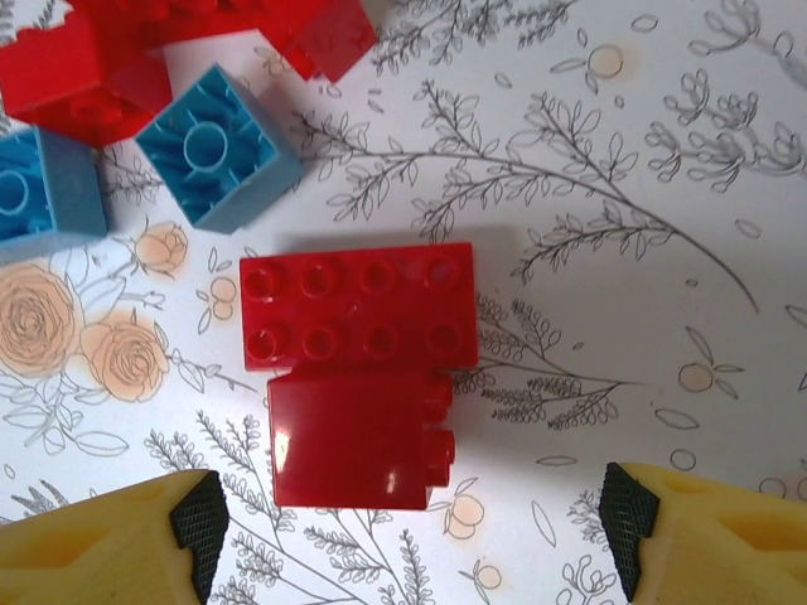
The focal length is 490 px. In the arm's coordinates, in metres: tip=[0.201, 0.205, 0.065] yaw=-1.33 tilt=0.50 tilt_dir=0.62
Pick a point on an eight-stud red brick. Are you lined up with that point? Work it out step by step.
Eight-stud red brick: pixel (359, 306)
Where the gripper would land: (432, 452)
Error right in the picture ≈ -0.020 m
Error up in the picture ≈ 0.036 m
Picture right, in the arm's axes = (cos(yaw), sin(yaw)) = (cos(-1.33), sin(-1.33)) = (0.238, -0.971)
Picture up, in the arm's axes = (-sin(yaw), cos(yaw)) = (0.971, 0.238)
Move = error right × picture right + error up × picture up = -0.020 × (0.238, -0.971) + 0.036 × (0.971, 0.238) = (0.030, 0.028) m
Goal = tip + move = (0.201, 0.205) + (0.030, 0.028) = (0.231, 0.233) m
Distance to move = √(0.030² + 0.028²) = 0.041 m
Lined up (within 0.02 m)? 0.041 ≥ 0.02, so no
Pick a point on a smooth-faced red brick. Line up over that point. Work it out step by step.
Smooth-faced red brick: pixel (359, 441)
Where the gripper would land: (432, 452)
Error right in the picture ≈ -0.018 m
Error up in the picture ≈ 0.002 m
Picture right, in the arm's axes = (cos(yaw), sin(yaw)) = (cos(-1.33), sin(-1.33)) = (0.238, -0.971)
Picture up, in the arm's axes = (-sin(yaw), cos(yaw)) = (0.971, 0.238)
Move = error right × picture right + error up × picture up = -0.018 × (0.238, -0.971) + 0.002 × (0.971, 0.238) = (-0.002, 0.018) m
Goal = tip + move = (0.201, 0.205) + (-0.002, 0.018) = (0.199, 0.223) m
Distance to move = √((-0.002)² + 0.018²) = 0.018 m
Lined up before the move (within 0.02 m)? 0.018 < 0.02, so yes
